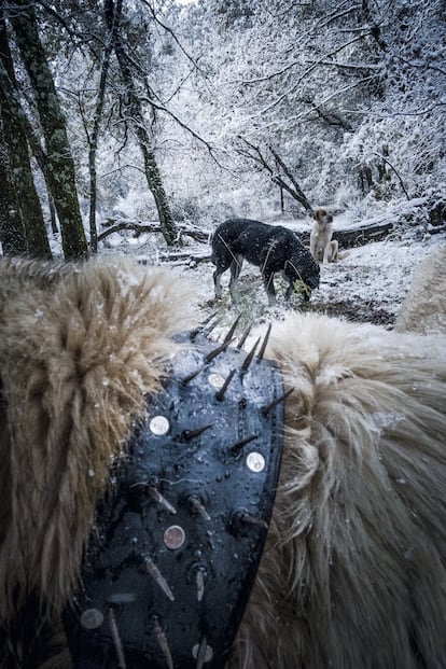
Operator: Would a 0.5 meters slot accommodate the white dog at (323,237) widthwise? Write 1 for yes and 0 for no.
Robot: 1
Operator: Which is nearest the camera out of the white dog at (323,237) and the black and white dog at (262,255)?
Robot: black and white dog
